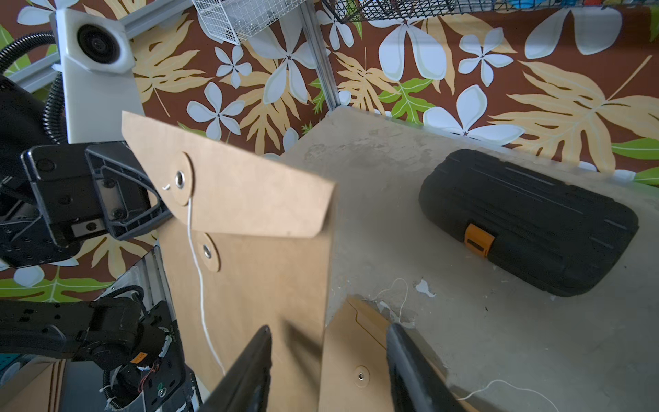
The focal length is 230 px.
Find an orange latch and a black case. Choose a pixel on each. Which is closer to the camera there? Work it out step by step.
Orange latch: pixel (479, 239), depth ≈ 35.5 cm
Black case: pixel (561, 230), depth ≈ 30.4 cm
Compare the depths: 30.4 < 35.5
Answer: black case
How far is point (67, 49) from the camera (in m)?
0.151
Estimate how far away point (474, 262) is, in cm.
38.2
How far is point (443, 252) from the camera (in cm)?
40.8
